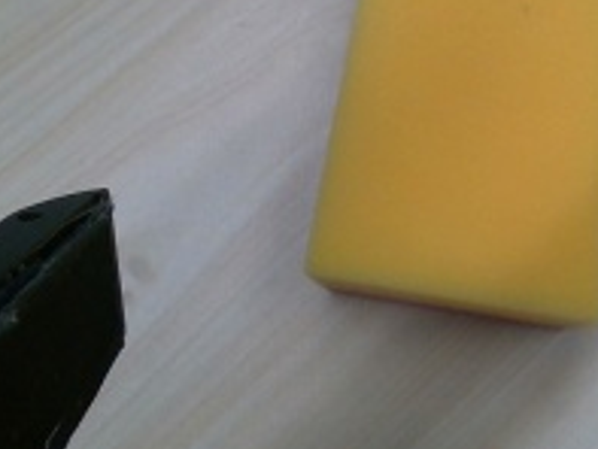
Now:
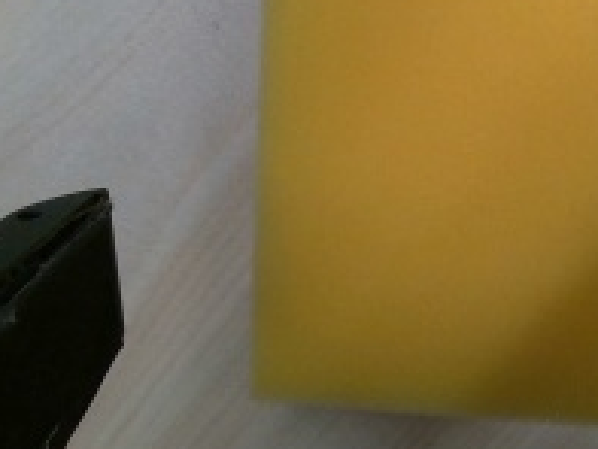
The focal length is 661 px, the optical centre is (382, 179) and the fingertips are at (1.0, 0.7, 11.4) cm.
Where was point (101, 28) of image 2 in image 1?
[232, 63]
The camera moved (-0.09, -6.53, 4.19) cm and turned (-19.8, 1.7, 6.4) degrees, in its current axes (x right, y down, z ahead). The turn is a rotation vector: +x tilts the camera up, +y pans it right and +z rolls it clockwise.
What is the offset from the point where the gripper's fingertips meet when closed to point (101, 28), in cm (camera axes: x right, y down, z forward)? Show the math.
In image 1: (232, 63)
Lens distortion: small
Corrected for the turn = (232, 63) rotated by (19.8, -1.7, -6.4) degrees = (162, -178)
Parallax in y = -178 - 28 = -206 px
Pixels from centre = -178 - 179 = -357 px
Depth = (focal length × move down - pixels from centre × move ahead) / parallax = (661 × (-6.53) - (-357) × 4.19) / (-206) = (-4316.33 - (-1495.83)) / (-206) = -2820.5 / (-206) = 13.7 cm
Right of the camera = (x - centre x) × depth / focal length = (101 - 382) × 13.7 / 661 = -5.8 cm
Down from the camera = (y - centre y) × depth / focal length = (28 - 179) × 13.7 / 661 = -3.1 cm
From the fingertips = (right, down, depth) - fingertips = (-5.8, -3.1, 13.7) - (1.0, 0.7, 11.4) = (-6.8, -3.8, 2.3) cm
Would closing now pinch that exact spot? no
